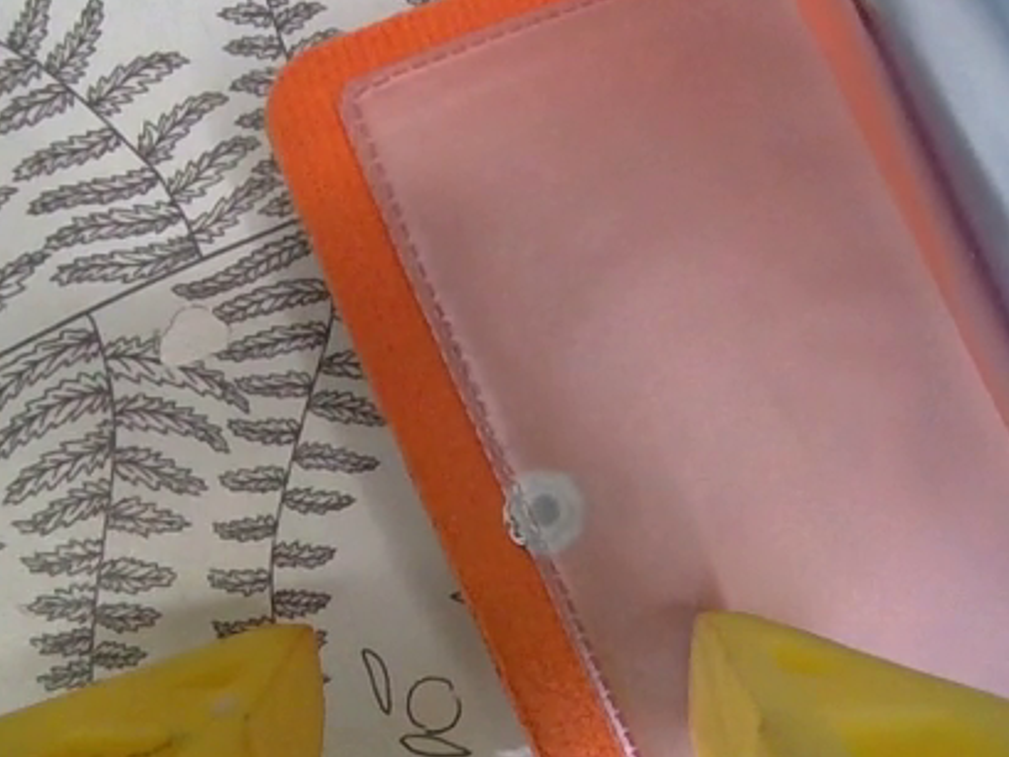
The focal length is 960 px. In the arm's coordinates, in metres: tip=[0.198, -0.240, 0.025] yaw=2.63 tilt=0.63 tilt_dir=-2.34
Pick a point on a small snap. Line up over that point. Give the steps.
Small snap: pixel (543, 511)
Where the gripper would land: (504, 662)
Offset right in the image ≈ 0.003 m
Offset up in the image ≈ 0.014 m
Image right, in the arm's axes = (cos(yaw), sin(yaw)) = (cos(2.63), sin(2.63)) = (-0.872, 0.490)
Image up, in the arm's axes = (-sin(yaw), cos(yaw)) = (-0.490, -0.872)
Move = offset right * image right + offset up * image up = 0.003 * (-0.872, 0.490) + 0.014 * (-0.490, -0.872) = (-0.009, -0.011) m
New position = tip + move = (0.198, -0.240) + (-0.009, -0.011) = (0.189, -0.251) m
Distance to move = sqrt((-0.009)^2 + (-0.011)^2) = 0.014 m
Lined up to begin with (within 0.02 m)? 0.014 < 0.02, so yes
